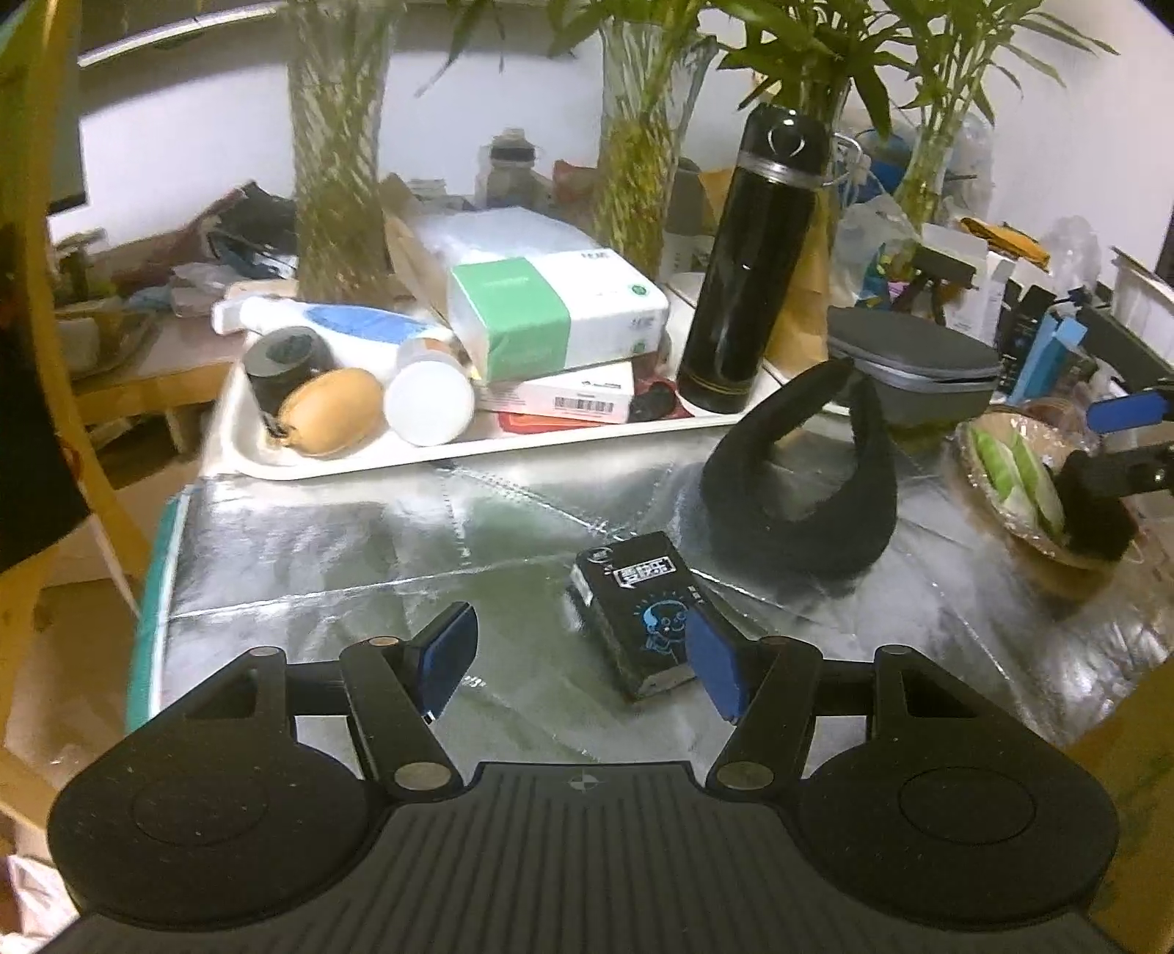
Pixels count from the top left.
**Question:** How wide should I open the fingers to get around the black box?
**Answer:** 5.2 centimeters

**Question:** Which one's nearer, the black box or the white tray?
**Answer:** the black box

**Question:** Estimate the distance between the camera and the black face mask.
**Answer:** 29.3 centimeters

